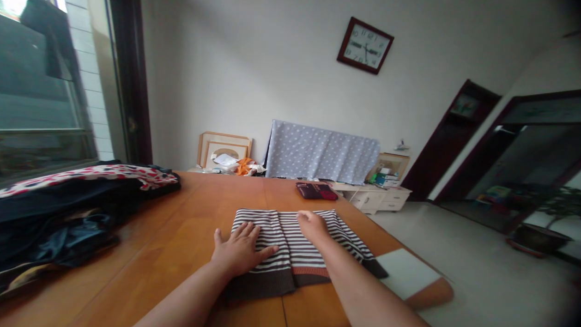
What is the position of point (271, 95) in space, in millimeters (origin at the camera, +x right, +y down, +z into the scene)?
(-168, -817, 1356)

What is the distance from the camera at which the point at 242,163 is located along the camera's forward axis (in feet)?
4.751

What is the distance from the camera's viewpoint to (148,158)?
4.303 ft

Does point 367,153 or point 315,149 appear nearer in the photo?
point 315,149

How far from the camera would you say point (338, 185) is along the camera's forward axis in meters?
1.724

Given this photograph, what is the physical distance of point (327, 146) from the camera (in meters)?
1.572

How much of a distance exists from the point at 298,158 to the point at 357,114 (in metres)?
0.950

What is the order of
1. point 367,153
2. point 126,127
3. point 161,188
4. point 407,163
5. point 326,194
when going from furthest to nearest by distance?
point 407,163 > point 367,153 > point 126,127 > point 326,194 > point 161,188

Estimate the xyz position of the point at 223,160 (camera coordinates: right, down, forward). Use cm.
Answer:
(-68.4, -4.3, 152.2)

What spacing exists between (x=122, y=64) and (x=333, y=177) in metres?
2.000

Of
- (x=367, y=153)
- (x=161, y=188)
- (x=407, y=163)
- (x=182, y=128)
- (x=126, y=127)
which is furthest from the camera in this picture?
(x=407, y=163)

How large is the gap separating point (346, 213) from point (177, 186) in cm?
75.3

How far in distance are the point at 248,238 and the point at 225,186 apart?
45.3 cm

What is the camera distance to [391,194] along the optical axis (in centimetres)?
195.7

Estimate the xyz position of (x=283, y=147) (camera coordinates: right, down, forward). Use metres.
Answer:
(-0.067, -0.208, 1.435)

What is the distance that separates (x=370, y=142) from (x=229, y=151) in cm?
156.0

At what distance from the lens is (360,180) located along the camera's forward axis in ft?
6.187

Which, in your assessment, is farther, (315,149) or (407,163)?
(407,163)

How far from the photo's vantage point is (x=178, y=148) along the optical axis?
1.522m

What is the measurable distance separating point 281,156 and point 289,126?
1.262ft

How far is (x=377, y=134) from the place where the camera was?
1880mm

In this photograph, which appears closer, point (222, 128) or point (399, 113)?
point (222, 128)

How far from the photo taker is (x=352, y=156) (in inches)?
70.30
